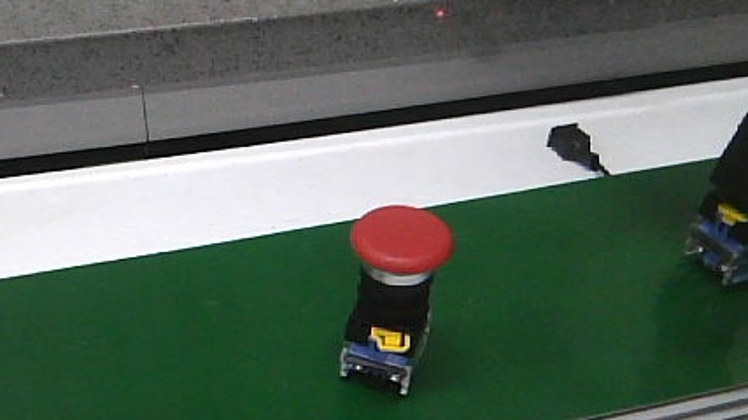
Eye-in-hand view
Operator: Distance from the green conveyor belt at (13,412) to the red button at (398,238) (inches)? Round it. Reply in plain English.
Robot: Somewhere around 7 inches.
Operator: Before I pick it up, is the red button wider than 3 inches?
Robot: no
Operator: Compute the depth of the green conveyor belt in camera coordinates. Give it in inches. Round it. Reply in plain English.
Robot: Looks like 14 inches.
